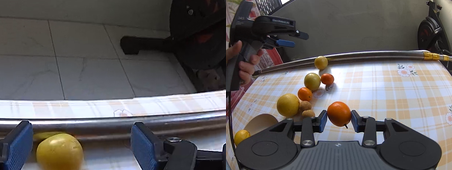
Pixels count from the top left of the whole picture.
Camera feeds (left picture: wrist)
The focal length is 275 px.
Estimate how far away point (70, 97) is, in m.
1.026
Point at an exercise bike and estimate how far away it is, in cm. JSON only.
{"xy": [213, 20], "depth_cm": 101.3}
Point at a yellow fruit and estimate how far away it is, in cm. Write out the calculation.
Location: (58, 161)
Endpoints: (35, 158), (83, 153)
Apparent size = sqrt((83 - 35)^2 + (158 - 153)^2) = 48 px
Actual size ≈ 4.7 cm
Distance from the camera = focal length * actual size / apparent size = 275 * 4.7 / 48 = 26.9 cm
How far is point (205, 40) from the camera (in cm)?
107.8
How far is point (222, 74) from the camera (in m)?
1.061
